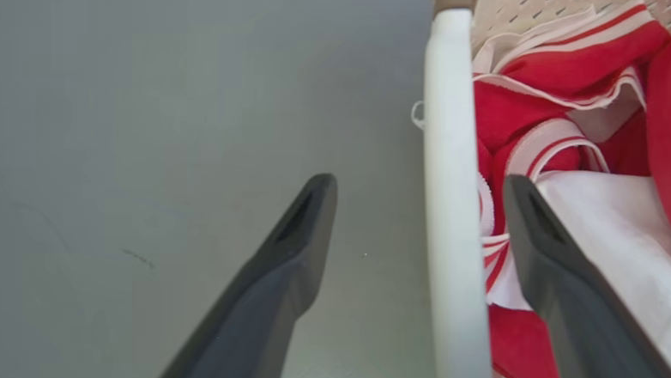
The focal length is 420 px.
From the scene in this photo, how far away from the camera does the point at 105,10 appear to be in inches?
10.94

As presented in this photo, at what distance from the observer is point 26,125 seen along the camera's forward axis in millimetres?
275

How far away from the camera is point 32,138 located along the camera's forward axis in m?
0.274

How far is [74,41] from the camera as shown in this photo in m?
0.278

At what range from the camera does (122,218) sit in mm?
265

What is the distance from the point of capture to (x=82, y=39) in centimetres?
27.8

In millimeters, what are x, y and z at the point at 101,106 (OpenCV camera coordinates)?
(-140, -50, 274)

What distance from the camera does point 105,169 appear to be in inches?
10.66

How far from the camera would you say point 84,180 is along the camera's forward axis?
0.892 ft

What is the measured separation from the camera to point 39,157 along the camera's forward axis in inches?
10.79

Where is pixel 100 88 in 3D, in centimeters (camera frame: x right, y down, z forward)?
(-14.2, -6.2, 27.5)
